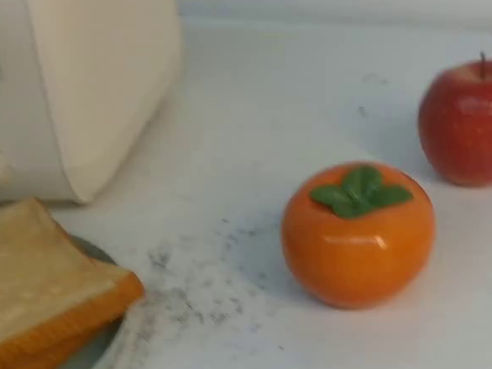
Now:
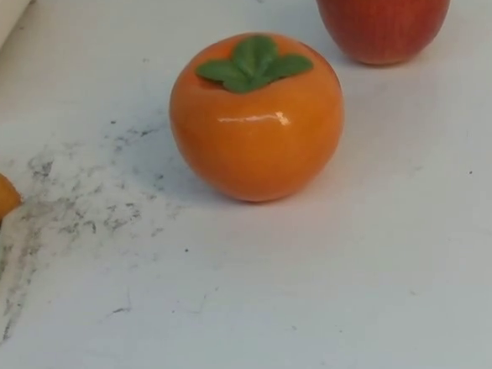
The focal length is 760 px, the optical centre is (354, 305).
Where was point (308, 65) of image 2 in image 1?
[408, 195]
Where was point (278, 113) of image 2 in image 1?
[377, 237]
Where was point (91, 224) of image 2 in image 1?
[200, 316]
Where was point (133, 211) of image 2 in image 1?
[237, 306]
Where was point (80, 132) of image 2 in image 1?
[195, 227]
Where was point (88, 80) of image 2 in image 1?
[205, 178]
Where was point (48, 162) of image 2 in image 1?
[166, 254]
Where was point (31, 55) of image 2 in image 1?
[157, 150]
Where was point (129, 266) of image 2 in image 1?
[230, 359]
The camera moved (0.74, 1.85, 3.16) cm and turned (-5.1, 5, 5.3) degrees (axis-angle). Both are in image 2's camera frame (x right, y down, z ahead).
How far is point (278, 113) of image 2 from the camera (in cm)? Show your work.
Same point in image 1: (377, 237)
Lens distortion: small
With the camera's turn undone = (377, 237) rotated by (5.1, -5, -5.3) degrees = (301, 169)
Parallax in y = 169 - 113 = 56 px
Pixels from centre = 169 - 305 = -136 px
Depth = (focal length * move down - pixels from centre * move ahead) / parallax = (760 * 1.85 - (-136) * 3.16) / 56 = (1406 - (-429.76)) / 56 = 1835.76 / 56 = 32.8 cm
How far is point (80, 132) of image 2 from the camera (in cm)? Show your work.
Same point in image 1: (195, 227)
Lens distortion: small
With the camera's turn undone = (195, 227) rotated by (5.1, -5, -5.3) degrees = (112, 174)
Parallax in y = 174 - 132 = 42 px
Pixels from centre = 174 - 305 = -131 px
Depth = (focal length * move down - pixels from centre * move ahead) / parallax = (760 * 1.85 - (-131) * 3.16) / 42 = (1406 - (-413.96)) / 42 = 1819.96 / 42 = 43.3 cm
